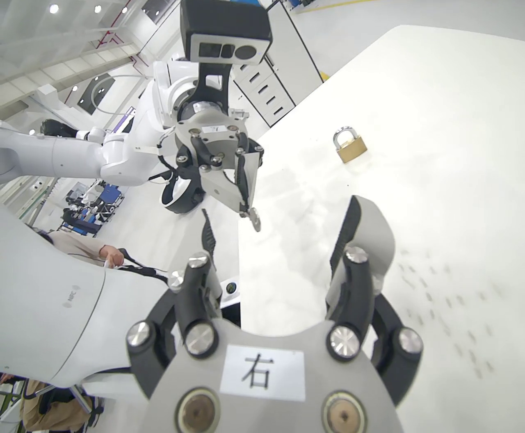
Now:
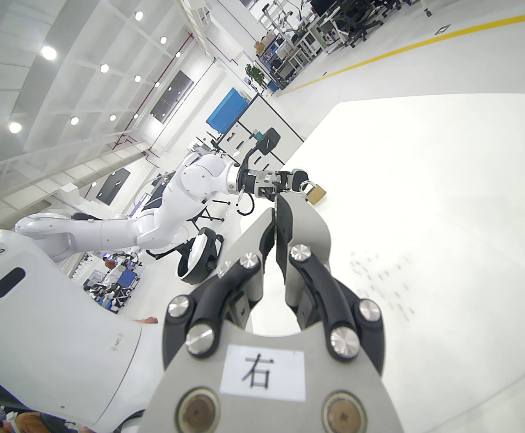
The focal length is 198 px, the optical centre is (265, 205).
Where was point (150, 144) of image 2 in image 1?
[139, 48]
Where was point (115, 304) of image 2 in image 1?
[99, 218]
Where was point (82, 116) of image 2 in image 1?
[63, 4]
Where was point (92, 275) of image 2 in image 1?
[76, 187]
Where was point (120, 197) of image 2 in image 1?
[103, 107]
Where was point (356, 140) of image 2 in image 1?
[427, 81]
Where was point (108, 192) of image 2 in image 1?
[90, 100]
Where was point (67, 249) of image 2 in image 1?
[11, 169]
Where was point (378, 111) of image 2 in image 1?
[466, 47]
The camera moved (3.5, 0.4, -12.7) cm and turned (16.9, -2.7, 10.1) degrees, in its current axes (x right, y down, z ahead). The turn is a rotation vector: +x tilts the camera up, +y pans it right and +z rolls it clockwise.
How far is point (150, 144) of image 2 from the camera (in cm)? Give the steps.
Same point in image 1: (139, 48)
Lens distortion: too large to triangulate
Depth ≈ 593.0 cm
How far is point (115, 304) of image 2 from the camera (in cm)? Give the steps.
Same point in image 1: (99, 218)
Lens distortion: too large to triangulate
Depth ≈ 394.3 cm
